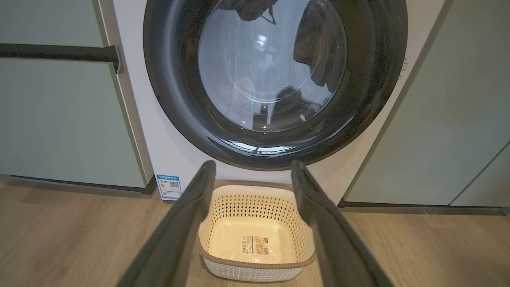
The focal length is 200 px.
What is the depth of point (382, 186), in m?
0.594
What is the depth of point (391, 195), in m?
0.623
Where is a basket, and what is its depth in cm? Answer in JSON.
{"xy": [255, 199], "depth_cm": 60.0}
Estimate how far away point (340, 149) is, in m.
0.504
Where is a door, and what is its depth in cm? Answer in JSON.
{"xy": [171, 100], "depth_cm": 39.7}
